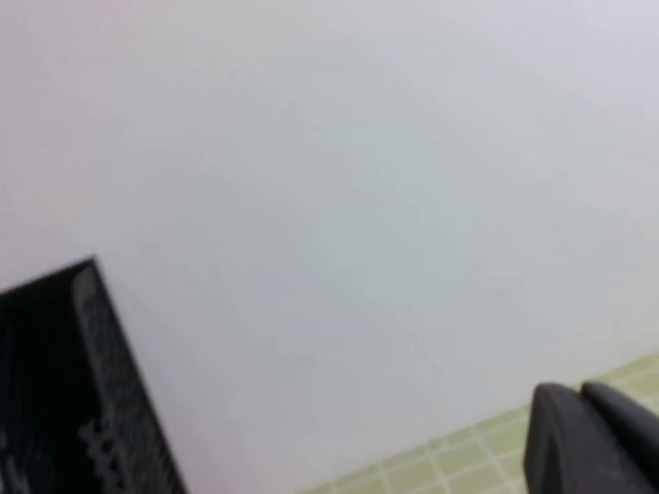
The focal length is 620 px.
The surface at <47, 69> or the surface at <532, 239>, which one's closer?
The surface at <47, 69> is closest.
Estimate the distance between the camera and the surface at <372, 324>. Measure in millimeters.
Roughly 523 millimetres from the viewpoint.
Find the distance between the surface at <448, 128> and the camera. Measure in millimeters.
Roughly 487 millimetres.
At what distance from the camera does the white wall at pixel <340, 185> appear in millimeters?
That's 487 millimetres.
